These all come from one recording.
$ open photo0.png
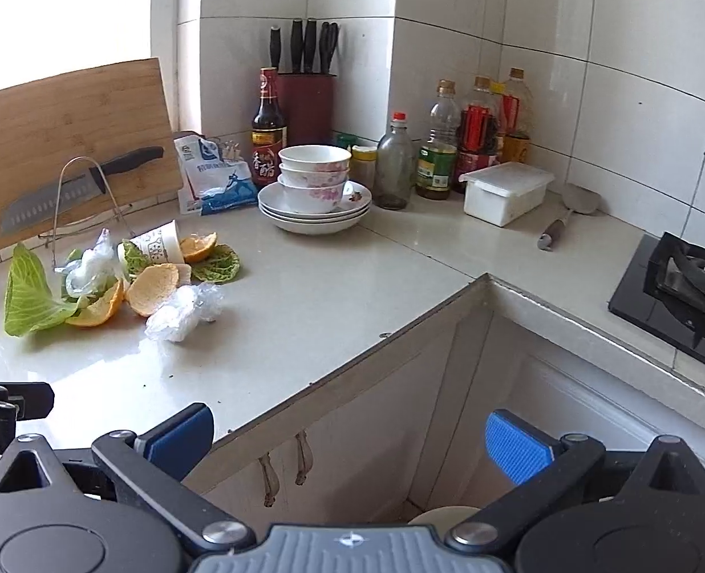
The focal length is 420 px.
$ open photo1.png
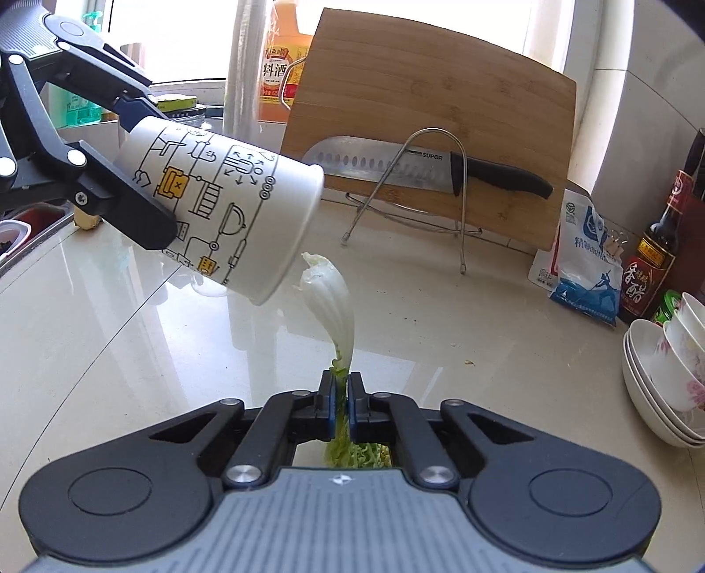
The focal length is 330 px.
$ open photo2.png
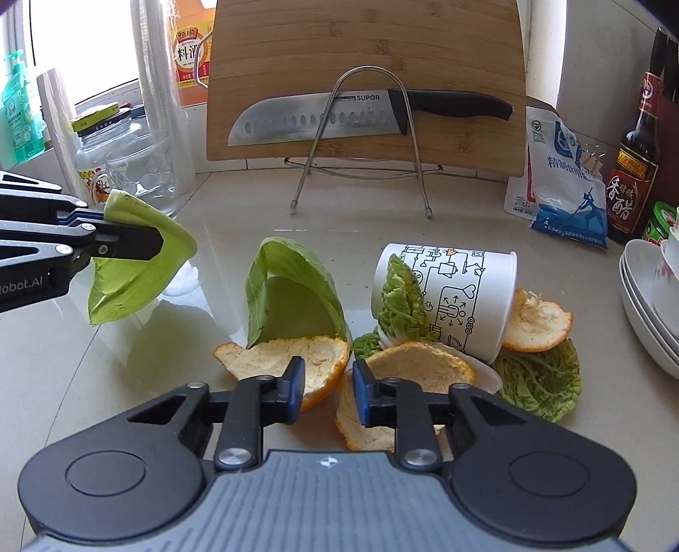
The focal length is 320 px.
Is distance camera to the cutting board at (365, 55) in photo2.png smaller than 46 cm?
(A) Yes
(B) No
(A) Yes
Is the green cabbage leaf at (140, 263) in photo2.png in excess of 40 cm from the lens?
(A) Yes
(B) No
(B) No
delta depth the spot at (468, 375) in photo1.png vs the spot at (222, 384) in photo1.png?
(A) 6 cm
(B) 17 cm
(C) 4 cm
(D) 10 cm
(C) 4 cm
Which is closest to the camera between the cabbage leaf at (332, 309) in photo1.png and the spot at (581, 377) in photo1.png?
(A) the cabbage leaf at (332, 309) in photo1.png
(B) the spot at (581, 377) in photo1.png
(A) the cabbage leaf at (332, 309) in photo1.png
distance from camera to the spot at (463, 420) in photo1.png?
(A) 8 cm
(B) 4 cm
(A) 8 cm
